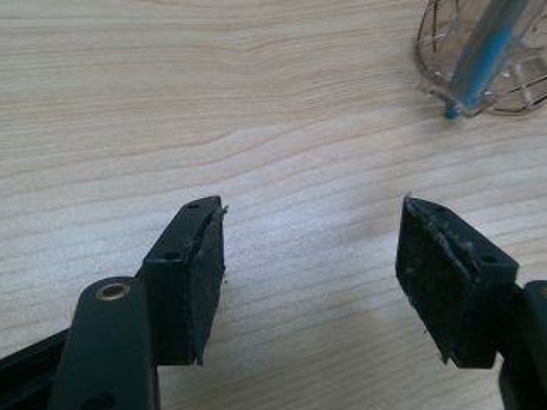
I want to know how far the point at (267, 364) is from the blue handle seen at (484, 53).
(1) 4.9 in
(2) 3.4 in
1

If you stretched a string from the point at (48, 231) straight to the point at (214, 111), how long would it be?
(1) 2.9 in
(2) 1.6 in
1

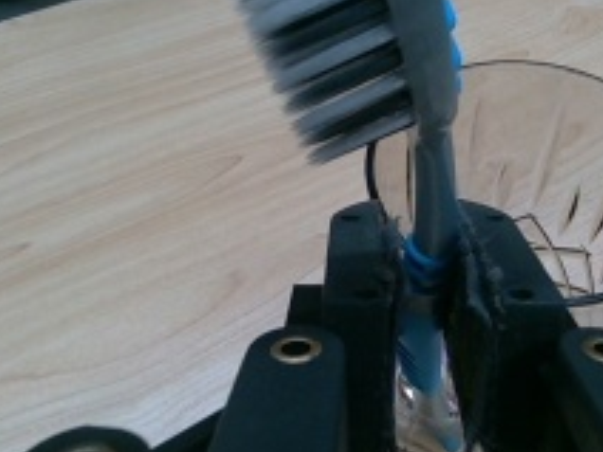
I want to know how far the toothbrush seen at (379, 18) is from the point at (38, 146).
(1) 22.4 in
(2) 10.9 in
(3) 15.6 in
2

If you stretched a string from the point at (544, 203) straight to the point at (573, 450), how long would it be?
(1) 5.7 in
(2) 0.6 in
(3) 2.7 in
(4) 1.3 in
1

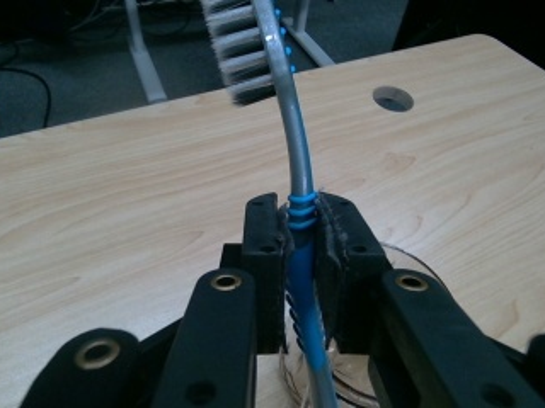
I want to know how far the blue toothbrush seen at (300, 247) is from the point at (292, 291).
0.5 in

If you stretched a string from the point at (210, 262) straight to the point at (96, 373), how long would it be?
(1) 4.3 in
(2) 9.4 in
2

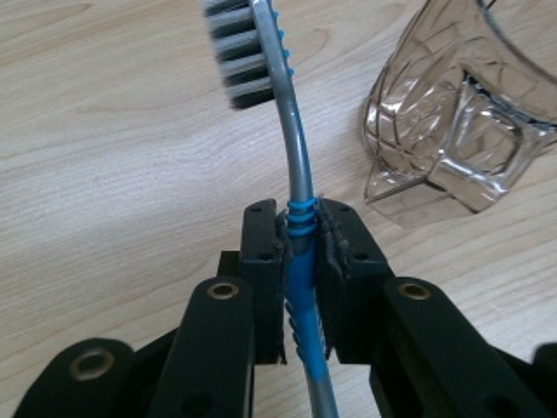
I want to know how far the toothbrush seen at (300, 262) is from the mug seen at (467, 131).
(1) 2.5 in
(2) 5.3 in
1

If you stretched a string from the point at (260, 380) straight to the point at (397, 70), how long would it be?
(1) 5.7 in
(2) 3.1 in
1

